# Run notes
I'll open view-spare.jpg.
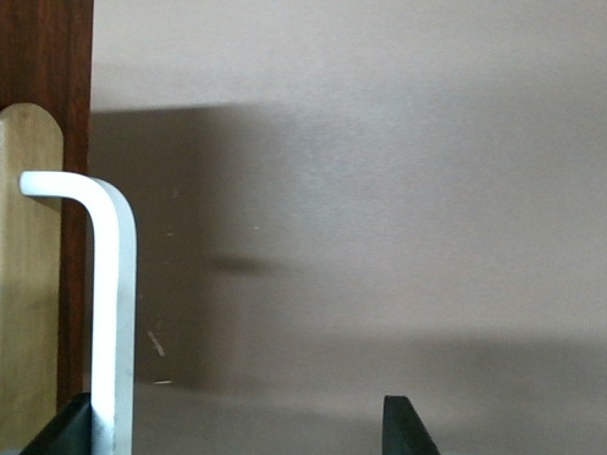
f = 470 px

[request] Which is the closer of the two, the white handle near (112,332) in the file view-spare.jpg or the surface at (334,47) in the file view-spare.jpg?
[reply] white handle near (112,332) in the file view-spare.jpg
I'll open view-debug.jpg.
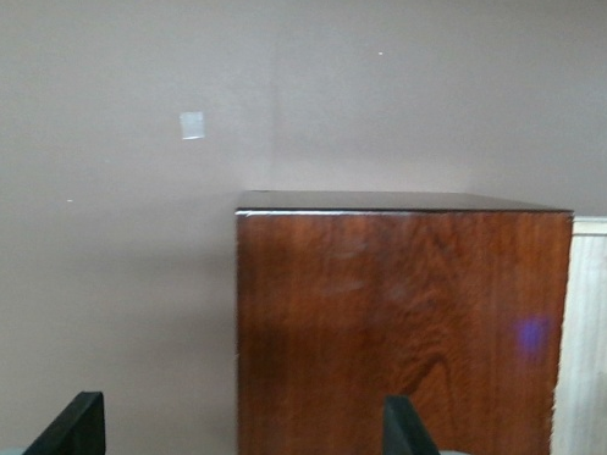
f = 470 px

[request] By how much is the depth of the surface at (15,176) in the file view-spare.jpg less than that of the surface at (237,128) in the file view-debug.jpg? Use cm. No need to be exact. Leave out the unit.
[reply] 39
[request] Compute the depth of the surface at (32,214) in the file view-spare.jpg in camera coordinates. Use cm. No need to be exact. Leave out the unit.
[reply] 15
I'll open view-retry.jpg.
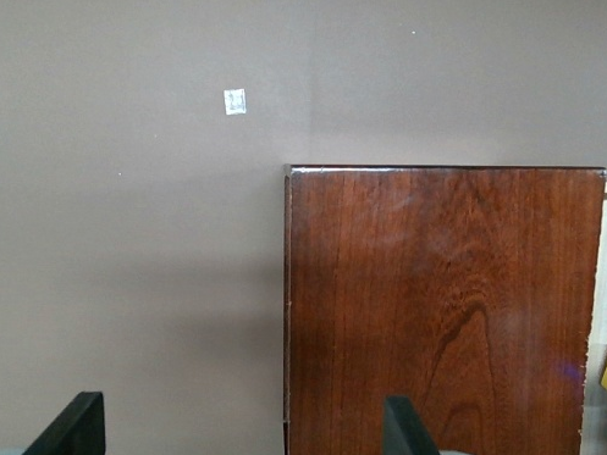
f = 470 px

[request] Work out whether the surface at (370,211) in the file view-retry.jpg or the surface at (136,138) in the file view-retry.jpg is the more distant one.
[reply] surface at (136,138) in the file view-retry.jpg
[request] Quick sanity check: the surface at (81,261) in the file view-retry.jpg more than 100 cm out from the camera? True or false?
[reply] False
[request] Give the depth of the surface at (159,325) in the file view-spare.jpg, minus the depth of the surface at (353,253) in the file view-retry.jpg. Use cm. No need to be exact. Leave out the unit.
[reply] -10
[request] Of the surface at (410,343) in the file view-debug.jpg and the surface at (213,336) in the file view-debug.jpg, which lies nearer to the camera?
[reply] surface at (410,343) in the file view-debug.jpg
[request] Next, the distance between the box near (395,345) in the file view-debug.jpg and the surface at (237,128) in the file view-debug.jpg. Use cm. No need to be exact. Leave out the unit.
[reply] 30
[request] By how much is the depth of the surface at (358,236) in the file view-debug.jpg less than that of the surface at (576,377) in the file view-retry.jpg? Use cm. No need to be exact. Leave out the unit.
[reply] 6
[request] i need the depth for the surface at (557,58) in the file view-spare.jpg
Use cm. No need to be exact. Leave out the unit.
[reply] 25
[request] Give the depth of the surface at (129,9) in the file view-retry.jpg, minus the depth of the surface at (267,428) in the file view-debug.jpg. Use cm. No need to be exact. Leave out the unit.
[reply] 18
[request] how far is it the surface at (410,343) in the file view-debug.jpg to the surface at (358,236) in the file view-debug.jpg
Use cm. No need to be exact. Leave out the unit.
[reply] 9
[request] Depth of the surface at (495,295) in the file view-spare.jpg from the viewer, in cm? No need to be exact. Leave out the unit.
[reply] 26
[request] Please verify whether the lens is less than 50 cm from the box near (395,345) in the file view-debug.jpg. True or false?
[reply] True
